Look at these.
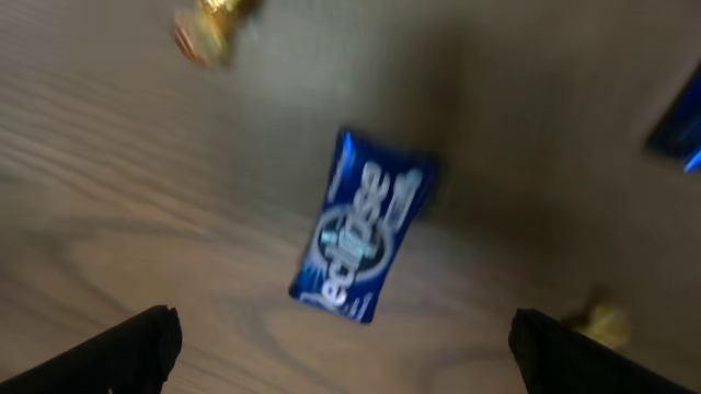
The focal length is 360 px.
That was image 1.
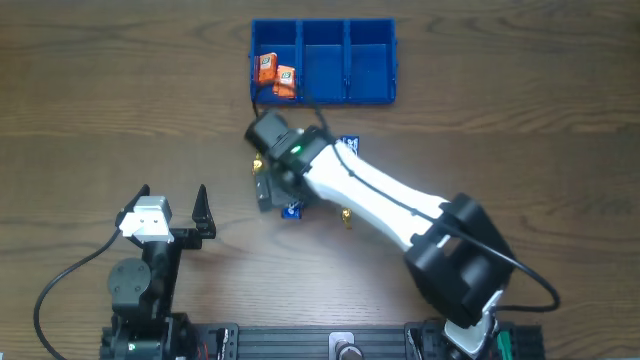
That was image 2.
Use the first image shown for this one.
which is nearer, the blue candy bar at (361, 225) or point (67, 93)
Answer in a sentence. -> The blue candy bar at (361, 225) is in front.
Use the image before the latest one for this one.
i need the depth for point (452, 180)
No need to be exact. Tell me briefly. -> Roughly 15 cm.
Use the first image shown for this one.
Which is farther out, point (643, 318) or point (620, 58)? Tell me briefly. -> point (643, 318)
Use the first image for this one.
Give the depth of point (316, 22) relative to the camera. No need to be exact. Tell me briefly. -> Depth: 14 cm.
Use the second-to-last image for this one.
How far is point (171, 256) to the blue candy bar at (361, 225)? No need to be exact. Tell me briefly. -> Estimated: 11 cm.
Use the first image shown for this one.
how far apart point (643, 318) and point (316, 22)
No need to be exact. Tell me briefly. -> About 19 cm, straight-line.
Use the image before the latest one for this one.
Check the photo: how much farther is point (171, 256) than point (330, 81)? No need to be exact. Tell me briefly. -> About 4 cm.
